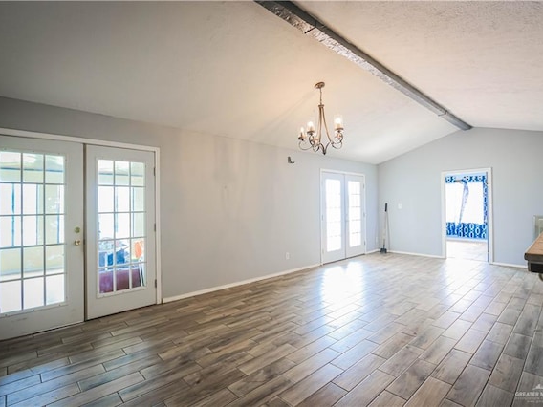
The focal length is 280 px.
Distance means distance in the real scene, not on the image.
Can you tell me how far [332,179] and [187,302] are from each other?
4067mm

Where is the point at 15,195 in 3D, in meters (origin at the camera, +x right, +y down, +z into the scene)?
(-2.63, -0.08, 2.79)

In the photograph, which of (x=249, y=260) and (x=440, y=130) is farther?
(x=440, y=130)

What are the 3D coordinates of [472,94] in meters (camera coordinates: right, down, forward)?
(2.76, -1.50, 3.91)

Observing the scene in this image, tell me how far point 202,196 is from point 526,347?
13.0ft

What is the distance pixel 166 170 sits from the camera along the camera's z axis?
3823 mm

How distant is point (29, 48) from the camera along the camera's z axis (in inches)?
87.6

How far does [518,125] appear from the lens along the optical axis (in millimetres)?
5313

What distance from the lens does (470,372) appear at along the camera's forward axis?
2205mm

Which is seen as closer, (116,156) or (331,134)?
(116,156)

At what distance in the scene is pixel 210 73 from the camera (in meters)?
2.95

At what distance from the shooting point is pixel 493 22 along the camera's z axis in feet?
7.19

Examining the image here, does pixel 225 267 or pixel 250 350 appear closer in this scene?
pixel 250 350

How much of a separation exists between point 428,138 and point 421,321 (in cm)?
486

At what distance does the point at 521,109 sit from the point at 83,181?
6.08m

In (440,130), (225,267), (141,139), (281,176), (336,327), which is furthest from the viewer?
(440,130)

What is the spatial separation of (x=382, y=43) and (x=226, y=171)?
2689mm

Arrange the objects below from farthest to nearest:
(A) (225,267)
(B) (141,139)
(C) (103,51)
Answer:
1. (A) (225,267)
2. (B) (141,139)
3. (C) (103,51)

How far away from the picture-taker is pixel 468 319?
319 centimetres

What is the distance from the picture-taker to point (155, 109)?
11.2 feet

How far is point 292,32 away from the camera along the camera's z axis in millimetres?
2600

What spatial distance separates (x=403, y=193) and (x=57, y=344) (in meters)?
7.39

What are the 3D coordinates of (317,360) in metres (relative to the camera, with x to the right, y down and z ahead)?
(0.39, 1.33, 2.36)
